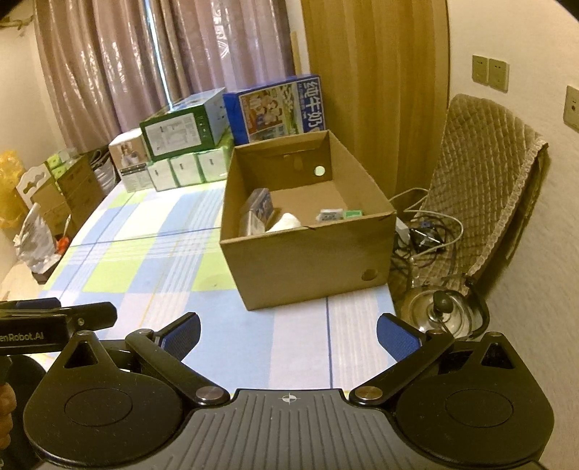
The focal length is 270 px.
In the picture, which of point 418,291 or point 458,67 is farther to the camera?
point 458,67

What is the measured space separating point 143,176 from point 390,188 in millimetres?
909

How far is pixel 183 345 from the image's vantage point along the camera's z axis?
0.326 feet

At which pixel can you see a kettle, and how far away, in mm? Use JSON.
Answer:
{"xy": [441, 307], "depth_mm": 458}

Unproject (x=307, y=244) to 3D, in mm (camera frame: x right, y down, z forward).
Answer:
(22, -7, 318)

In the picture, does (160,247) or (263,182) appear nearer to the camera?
(160,247)

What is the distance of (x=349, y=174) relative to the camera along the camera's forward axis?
0.475 m

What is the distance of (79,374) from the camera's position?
0.166ft

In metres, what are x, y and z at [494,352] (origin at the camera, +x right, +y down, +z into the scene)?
(0.068, 0.034, 0.066)

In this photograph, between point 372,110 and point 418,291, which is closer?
point 418,291

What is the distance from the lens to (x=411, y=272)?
64.8cm

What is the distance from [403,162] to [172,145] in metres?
0.810

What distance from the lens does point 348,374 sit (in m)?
0.298

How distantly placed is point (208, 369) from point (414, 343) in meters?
0.305

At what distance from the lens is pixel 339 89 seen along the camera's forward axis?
75.7 cm

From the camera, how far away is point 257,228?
46.2cm

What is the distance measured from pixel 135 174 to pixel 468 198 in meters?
1.034

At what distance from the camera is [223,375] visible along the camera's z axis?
12.47 inches
